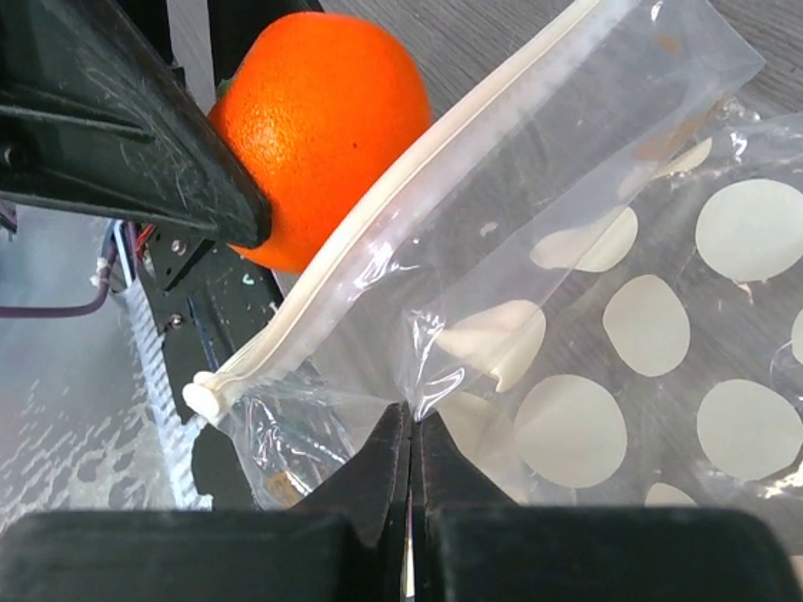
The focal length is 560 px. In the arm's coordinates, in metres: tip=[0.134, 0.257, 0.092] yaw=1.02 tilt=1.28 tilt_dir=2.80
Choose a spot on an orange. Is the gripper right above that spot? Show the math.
Orange: pixel (323, 103)
Spot straight below the gripper: (526, 451)
Offset right in the picture ≈ 0.004 m
Offset up in the picture ≈ 0.070 m
Picture right, in the arm's axes = (cos(yaw), sin(yaw)) = (cos(1.02), sin(1.02)) = (0.523, 0.852)
Picture up, in the arm's axes = (-sin(yaw), cos(yaw)) = (-0.852, 0.523)
Move = offset right · picture right + offset up · picture up = 0.004 · (0.523, 0.852) + 0.070 · (-0.852, 0.523) = (-0.058, 0.040) m
Target = tip + move = (0.134, 0.257) + (-0.058, 0.040) = (0.076, 0.297) m
Distance to move = √((-0.058)² + 0.040²) = 0.070 m
Lined up (within 0.02 m)? 0.070 ≥ 0.02, so no
